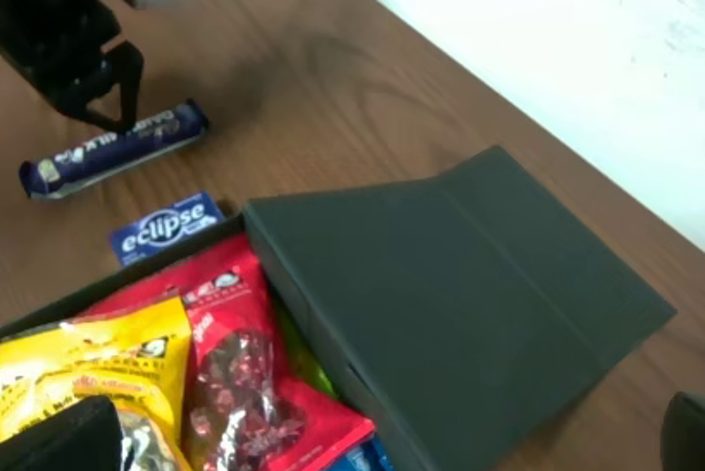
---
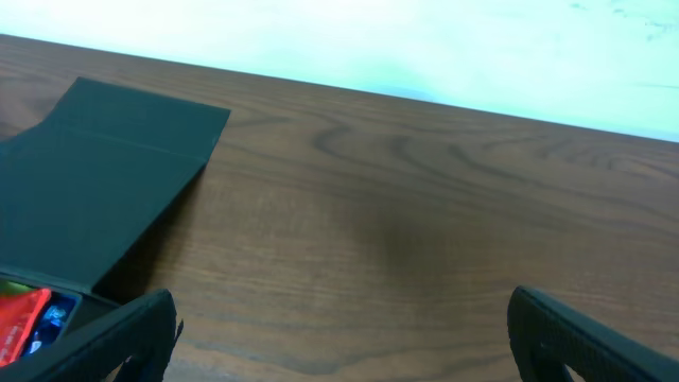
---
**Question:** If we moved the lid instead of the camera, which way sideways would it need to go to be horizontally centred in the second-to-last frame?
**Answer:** Left

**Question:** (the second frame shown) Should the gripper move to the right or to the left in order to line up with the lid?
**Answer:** Left

